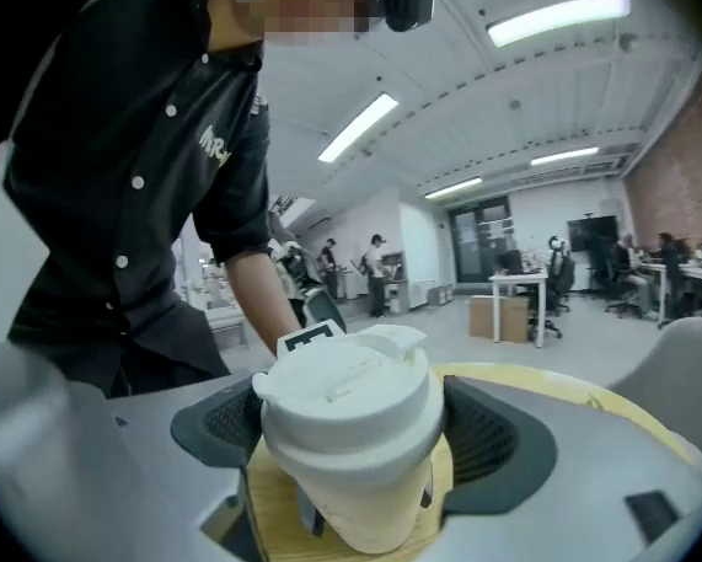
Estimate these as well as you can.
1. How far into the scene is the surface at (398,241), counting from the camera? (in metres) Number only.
4.255
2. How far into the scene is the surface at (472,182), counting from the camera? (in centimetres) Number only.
314.6
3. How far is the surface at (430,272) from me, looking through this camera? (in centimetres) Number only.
474.2
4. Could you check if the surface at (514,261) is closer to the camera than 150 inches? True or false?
True.
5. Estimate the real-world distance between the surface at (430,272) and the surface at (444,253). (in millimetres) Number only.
1063
